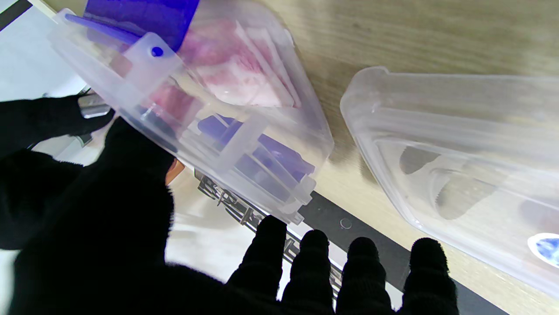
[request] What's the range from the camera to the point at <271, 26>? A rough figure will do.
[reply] About 0.10 m.
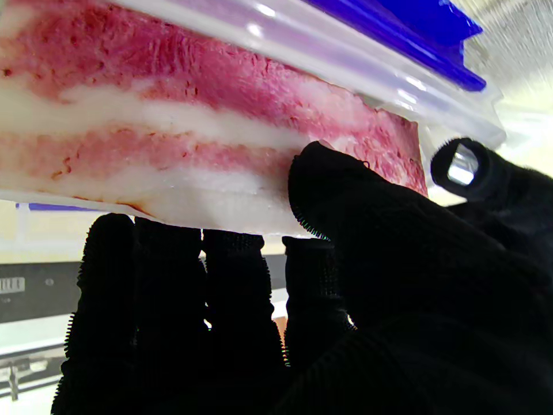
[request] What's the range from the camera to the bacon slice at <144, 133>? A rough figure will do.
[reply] About 0.09 m.
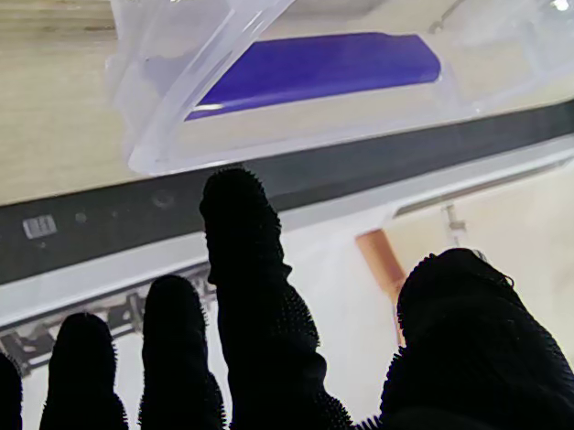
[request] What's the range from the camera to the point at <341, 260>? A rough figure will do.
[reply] About 0.62 m.
